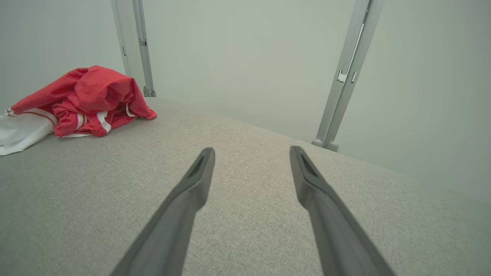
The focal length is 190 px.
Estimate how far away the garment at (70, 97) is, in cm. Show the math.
True span ~ 12.4 cm
Opposite edges: (66, 73), (78, 137)
Apparent span = sqrt((78 - 66)**2 + (137 - 73)**2) = 65 px
Depth = focal length * true span / apparent span = 190 * 12.4 / 65 = 36.2 cm
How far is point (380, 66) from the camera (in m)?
0.543
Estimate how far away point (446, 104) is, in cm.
50.0
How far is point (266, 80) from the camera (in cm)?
71.7
